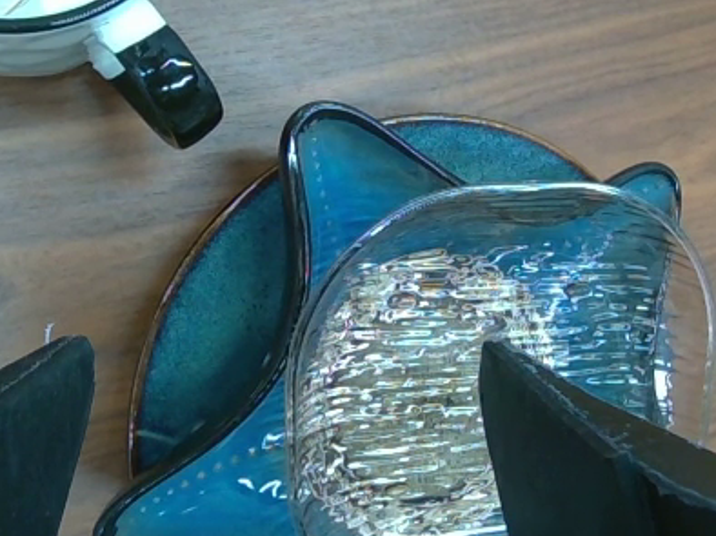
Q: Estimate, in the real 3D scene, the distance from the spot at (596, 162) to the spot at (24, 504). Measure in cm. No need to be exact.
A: 26
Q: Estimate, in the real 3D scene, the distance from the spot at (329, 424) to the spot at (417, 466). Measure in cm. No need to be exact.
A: 4
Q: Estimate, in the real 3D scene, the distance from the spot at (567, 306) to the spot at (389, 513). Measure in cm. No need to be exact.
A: 9
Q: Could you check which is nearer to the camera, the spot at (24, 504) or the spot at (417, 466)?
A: spot at (24, 504)
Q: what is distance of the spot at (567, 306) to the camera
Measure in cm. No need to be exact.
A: 25
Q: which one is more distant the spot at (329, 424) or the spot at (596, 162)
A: spot at (596, 162)
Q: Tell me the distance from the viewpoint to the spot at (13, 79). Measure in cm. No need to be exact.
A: 21
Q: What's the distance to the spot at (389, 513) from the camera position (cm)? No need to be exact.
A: 25
